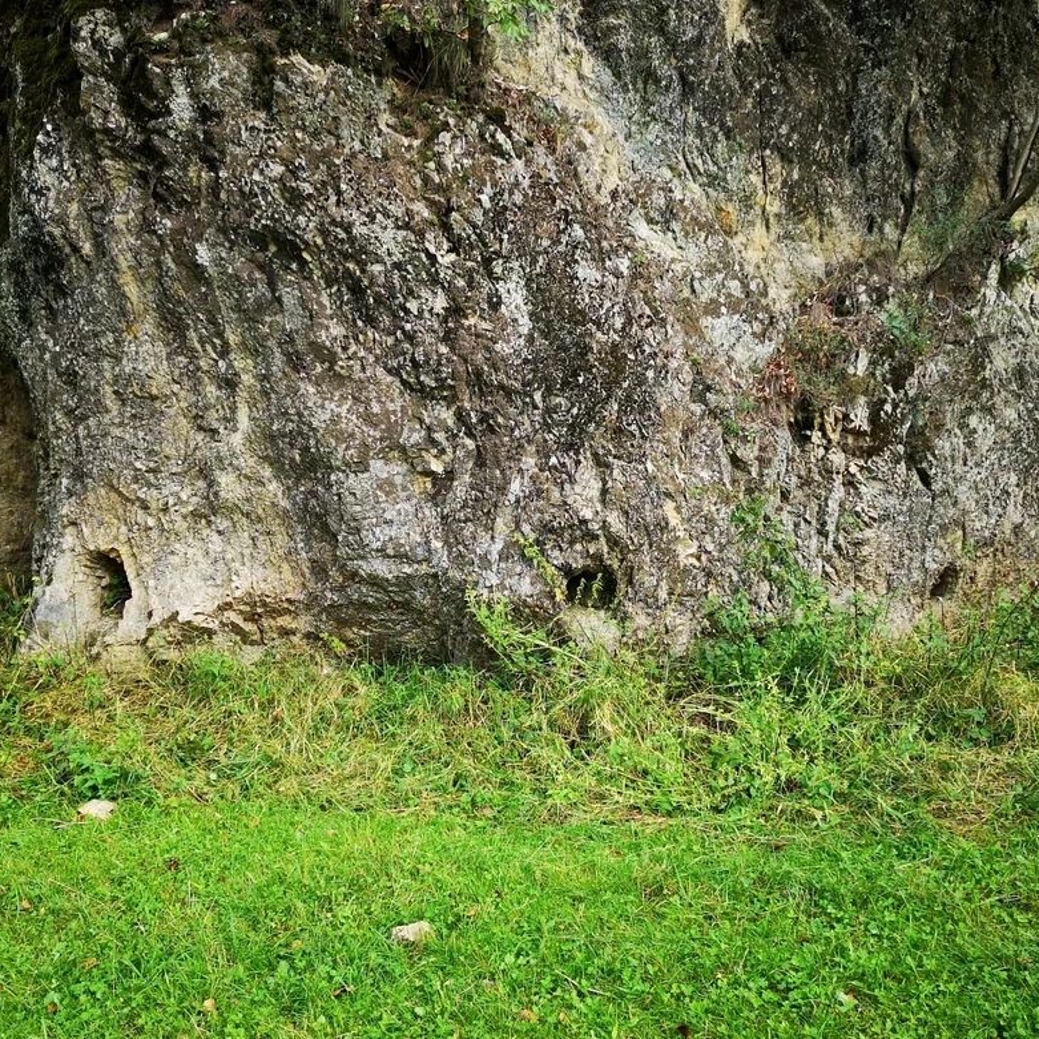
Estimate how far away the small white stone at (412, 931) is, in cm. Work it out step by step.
Edge pixels: (390, 939), (434, 928)
True span ≈ 18.4 cm
Span in the image = √((434 - 390)² + (939 - 928)²) = 45 px
Focal length ≈ 950 px
Distance = focal length · true span / span in the image = 950 · 18.4 / 45 = 388.4 cm
